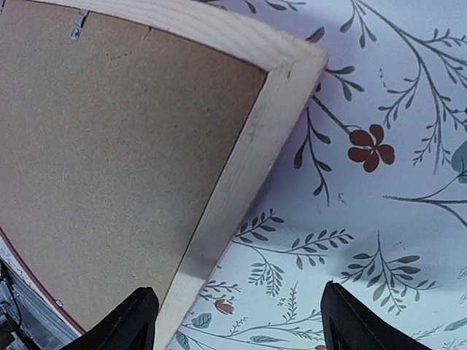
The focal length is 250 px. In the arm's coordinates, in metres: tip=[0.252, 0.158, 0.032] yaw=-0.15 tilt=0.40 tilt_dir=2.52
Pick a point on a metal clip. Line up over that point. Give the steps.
Metal clip: at (83, 14)
Going straight down, the gripper lands at: (256, 266)
Error right in the picture ~ -0.096 m
Error up in the picture ~ 0.138 m
Picture right, in the arm's axes = (cos(yaw), sin(yaw)) = (cos(-0.15), sin(-0.15)) = (0.989, -0.149)
Picture up, in the arm's axes = (-sin(yaw), cos(yaw)) = (0.149, 0.989)
Move = error right * picture right + error up * picture up = -0.096 * (0.989, -0.149) + 0.138 * (0.149, 0.989) = (-0.074, 0.151) m
Goal = tip + move = (0.252, 0.158) + (-0.074, 0.151) = (0.178, 0.309) m
Length of the move = sqrt((-0.074)**2 + 0.151**2) = 0.168 m
Already lined up (within 0.02 m)? 0.168 >= 0.02, so no
